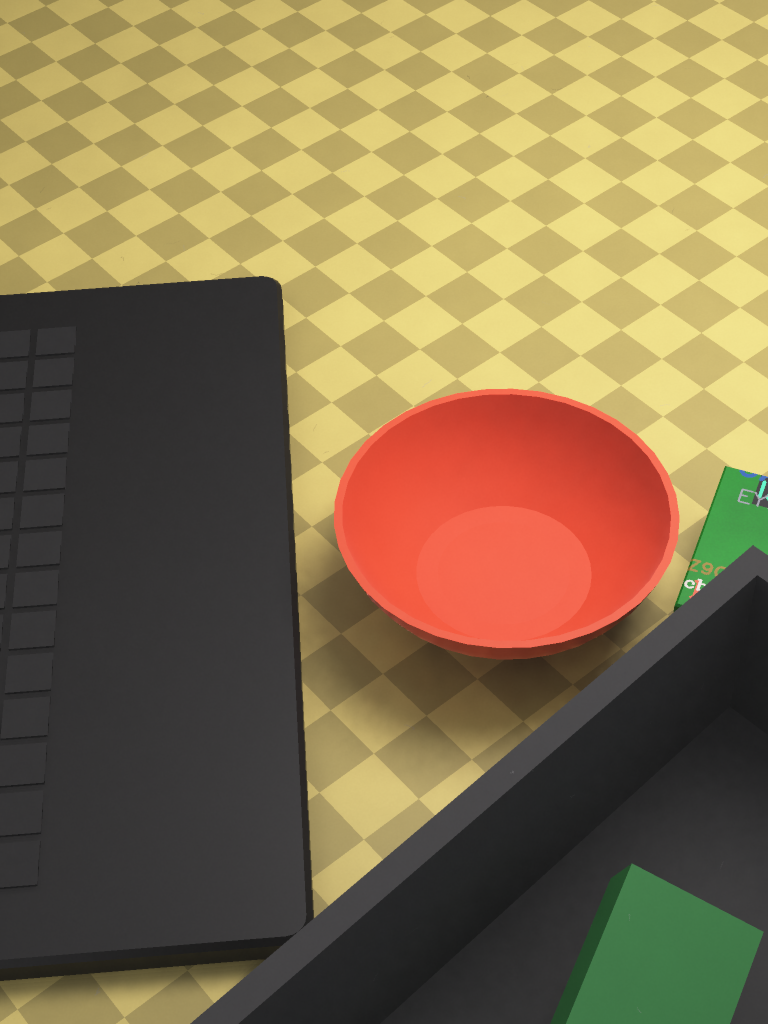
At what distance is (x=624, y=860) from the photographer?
1.797 ft

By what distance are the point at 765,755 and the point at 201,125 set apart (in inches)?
16.88

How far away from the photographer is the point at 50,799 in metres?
0.560

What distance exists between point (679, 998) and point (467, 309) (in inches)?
13.59

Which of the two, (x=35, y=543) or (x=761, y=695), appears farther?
(x=35, y=543)

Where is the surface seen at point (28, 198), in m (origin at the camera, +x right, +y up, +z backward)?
(-0.166, 0.146, -0.791)

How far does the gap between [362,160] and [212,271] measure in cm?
10.2

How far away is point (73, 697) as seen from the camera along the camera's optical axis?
587 millimetres

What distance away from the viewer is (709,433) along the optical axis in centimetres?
67.6

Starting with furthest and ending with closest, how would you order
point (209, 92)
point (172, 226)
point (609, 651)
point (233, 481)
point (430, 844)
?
point (209, 92)
point (172, 226)
point (233, 481)
point (609, 651)
point (430, 844)

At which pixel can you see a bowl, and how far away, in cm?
(506, 522), 64.4 cm

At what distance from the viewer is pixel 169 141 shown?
0.816 meters

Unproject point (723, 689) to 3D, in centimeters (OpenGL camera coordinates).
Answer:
(11.5, -6.0, -57.1)

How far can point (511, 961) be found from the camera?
52.6 cm

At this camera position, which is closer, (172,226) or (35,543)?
(35,543)

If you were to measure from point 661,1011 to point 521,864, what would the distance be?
0.073m

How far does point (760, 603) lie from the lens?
53.9 centimetres

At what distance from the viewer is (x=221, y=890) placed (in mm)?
535
